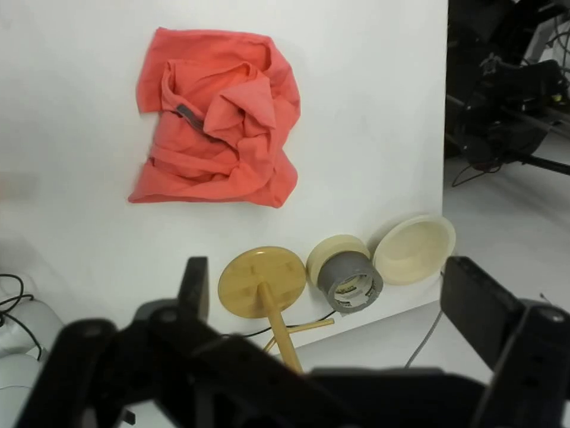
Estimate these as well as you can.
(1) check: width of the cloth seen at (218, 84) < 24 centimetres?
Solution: yes
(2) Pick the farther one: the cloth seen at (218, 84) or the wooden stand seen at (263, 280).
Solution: the wooden stand
